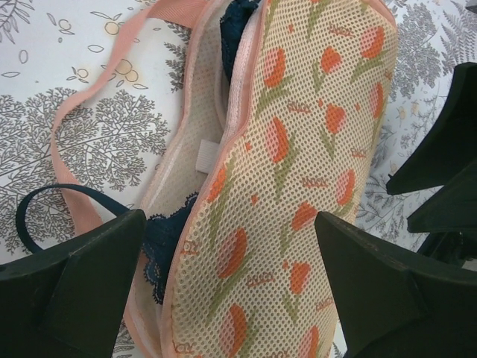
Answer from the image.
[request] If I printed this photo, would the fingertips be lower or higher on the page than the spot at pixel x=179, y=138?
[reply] The fingertips are lower in the photo.
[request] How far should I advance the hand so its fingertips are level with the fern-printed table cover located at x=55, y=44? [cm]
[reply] 8.6 centimeters or so.
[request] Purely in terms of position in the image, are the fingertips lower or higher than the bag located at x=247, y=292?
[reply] In the image, the fingertips appear higher than the bag located at x=247, y=292.
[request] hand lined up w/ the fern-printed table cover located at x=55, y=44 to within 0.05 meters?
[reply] No.
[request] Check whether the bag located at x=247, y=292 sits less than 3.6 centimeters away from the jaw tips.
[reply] No.
